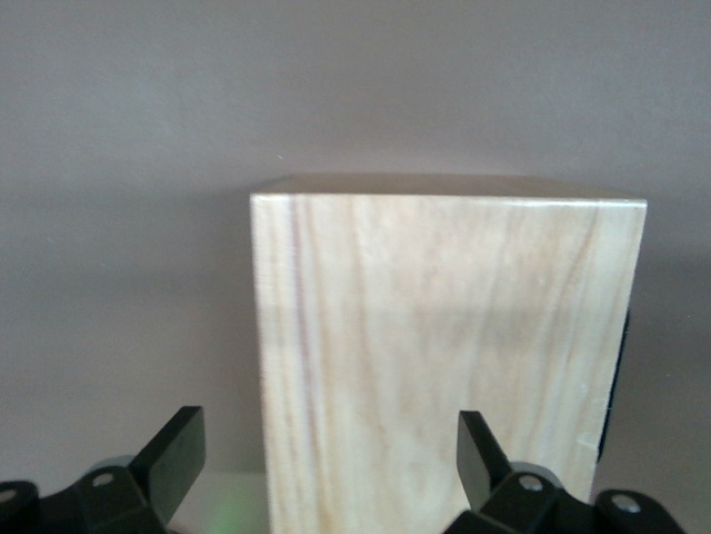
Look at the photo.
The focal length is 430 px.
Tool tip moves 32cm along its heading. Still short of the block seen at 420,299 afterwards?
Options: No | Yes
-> No
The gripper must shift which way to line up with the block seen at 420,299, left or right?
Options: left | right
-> right
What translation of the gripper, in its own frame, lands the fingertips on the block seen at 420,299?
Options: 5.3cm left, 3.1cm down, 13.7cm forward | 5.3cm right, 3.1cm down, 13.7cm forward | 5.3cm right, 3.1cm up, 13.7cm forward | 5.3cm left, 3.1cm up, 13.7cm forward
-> 5.3cm right, 3.1cm up, 13.7cm forward
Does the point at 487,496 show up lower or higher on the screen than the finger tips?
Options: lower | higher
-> lower
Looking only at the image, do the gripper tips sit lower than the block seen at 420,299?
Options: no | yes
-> yes
